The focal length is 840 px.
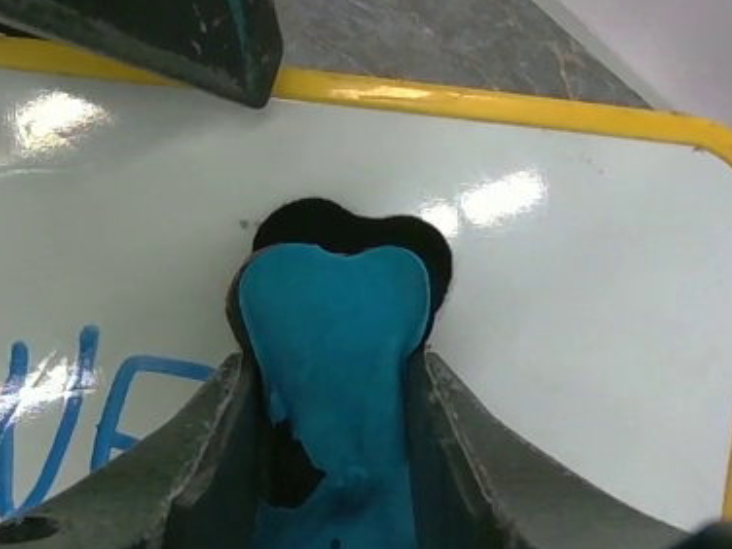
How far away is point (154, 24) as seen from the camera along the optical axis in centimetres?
11.8

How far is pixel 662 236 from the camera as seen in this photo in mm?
176

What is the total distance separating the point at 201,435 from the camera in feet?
0.334

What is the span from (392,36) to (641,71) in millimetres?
146

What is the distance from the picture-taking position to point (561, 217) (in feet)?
0.565

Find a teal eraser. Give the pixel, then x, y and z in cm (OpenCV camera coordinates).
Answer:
(331,302), at (-0.6, 0.5, 13.6)

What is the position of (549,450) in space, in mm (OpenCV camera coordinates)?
(39, 37, 178)

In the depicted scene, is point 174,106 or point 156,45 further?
point 174,106

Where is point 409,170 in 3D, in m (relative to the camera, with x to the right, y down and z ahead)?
(0.008, -0.020, 0.165)

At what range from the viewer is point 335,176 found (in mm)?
163

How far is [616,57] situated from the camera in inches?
19.43

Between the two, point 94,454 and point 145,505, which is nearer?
point 145,505

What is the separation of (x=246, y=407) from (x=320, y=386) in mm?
20

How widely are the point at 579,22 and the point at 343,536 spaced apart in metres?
0.443

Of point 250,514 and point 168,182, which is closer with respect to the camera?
point 250,514

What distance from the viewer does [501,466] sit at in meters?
0.092

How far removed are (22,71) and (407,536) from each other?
0.345ft

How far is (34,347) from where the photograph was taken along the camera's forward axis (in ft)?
0.511
